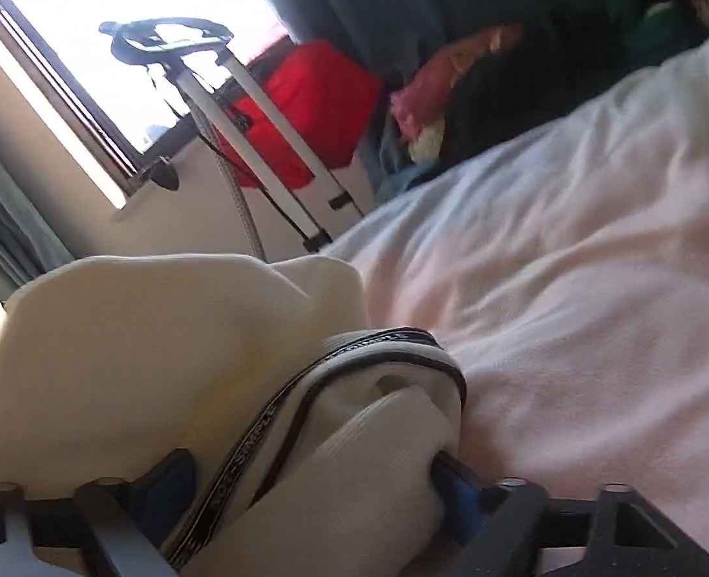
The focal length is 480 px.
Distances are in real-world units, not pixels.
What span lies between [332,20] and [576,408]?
1246 mm

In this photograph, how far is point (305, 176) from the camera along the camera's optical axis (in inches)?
41.54

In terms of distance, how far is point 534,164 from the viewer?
0.278m

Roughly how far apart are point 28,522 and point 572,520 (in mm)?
108

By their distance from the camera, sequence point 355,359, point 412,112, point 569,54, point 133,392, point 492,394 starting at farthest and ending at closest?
1. point 412,112
2. point 569,54
3. point 492,394
4. point 355,359
5. point 133,392

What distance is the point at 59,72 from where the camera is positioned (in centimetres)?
135.2

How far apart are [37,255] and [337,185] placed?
1140 mm

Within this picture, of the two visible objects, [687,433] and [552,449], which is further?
[552,449]

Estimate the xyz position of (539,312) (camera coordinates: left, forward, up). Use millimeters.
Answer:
(-75, 184, -8)

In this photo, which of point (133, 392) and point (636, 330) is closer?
point (133, 392)

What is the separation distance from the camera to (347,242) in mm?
333

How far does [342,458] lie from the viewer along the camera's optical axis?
10.9 cm

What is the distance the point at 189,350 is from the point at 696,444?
0.140m

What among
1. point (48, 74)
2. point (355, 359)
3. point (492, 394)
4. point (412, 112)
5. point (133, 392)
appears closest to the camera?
point (133, 392)

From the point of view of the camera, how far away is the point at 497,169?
30.3 centimetres

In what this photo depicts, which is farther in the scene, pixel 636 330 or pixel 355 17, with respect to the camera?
pixel 355 17

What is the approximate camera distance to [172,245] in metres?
1.503

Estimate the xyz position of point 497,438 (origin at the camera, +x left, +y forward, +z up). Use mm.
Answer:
(-47, 146, -47)

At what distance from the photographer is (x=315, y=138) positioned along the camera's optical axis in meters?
1.001

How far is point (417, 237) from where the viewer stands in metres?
0.289

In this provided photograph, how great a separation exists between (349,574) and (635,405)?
0.317 feet

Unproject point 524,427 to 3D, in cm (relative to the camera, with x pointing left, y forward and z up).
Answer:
(-5.6, 14.4, -4.3)

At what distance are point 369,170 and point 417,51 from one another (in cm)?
35.5
